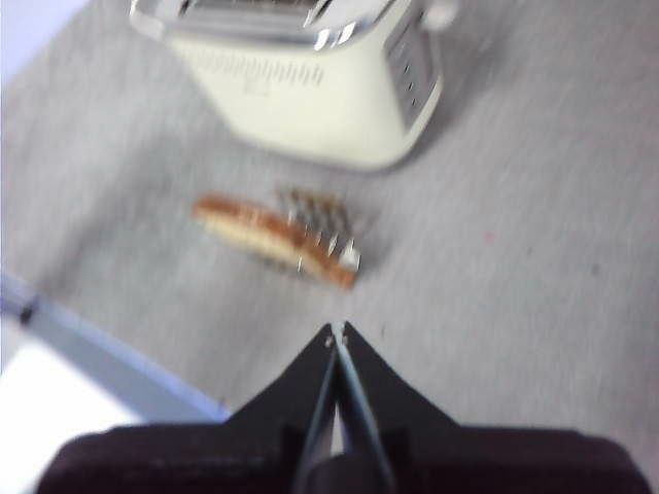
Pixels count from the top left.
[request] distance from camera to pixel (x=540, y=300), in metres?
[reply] The depth is 0.389 metres.
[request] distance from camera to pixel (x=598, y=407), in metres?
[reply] The depth is 0.340 metres.
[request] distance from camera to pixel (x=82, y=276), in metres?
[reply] The depth is 0.556 metres.
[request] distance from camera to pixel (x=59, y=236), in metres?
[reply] The depth is 0.603 metres.
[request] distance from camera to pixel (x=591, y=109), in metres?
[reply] The depth is 0.461 metres.
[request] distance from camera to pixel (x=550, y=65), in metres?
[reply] The depth is 0.503 metres.
